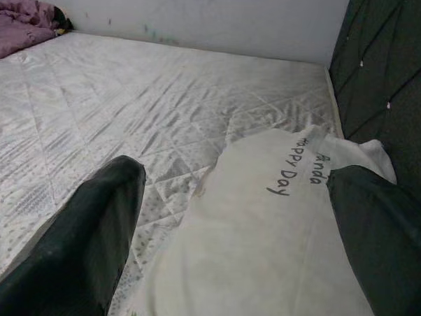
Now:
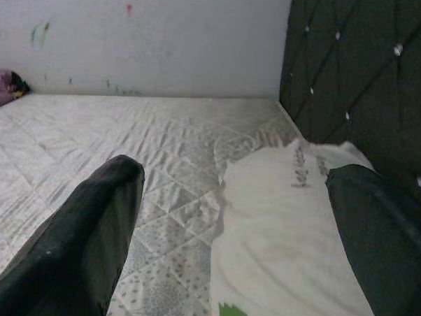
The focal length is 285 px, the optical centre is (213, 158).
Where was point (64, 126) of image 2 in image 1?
[90, 70]
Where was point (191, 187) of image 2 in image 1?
[188, 158]
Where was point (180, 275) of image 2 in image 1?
[139, 255]
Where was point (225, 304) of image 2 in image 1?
[135, 315]
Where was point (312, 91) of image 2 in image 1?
[361, 64]
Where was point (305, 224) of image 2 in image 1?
[255, 247]
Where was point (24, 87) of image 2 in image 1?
[66, 25]
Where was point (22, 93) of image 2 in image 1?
[63, 30]
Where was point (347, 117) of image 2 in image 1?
[388, 106]
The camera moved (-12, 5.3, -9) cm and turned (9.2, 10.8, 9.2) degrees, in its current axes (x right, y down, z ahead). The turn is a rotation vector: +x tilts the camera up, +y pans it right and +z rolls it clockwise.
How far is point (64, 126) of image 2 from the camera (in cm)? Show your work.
Match in image 1: (90, 70)
Lens distortion: small
With the camera's turn undone = (90, 70) rotated by (-9.2, -10.8, -9.2) degrees = (15, 138)
Shift in x = 15 − 64 = -49 px
Pixels from centre = 15 − 213 = -198 px
Depth = (focal length × move right − pixels from centre × move ahead) ÷ shift = (285 × (-12) − (-198) × (-9)) ÷ (-49) = (-3420 − 1782) ÷ (-49) = -5202 ÷ (-49) = 106.2 cm
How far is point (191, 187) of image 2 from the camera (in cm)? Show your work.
Match in image 1: (188, 158)
Lens distortion: small
With the camera's turn undone = (188, 158) rotated by (-9.2, -10.8, -9.2) degrees = (136, 214)
Shift in x = 136 − 191 = -55 px
Pixels from centre = 136 − 213 = -77 px
Depth = (focal length × move right − pixels from centre × move ahead) ÷ shift = (285 × (-12) − (-77) × (-9)) ÷ (-55) = (-3420 − 693) ÷ (-55) = -4113 ÷ (-55) = 74.8 cm
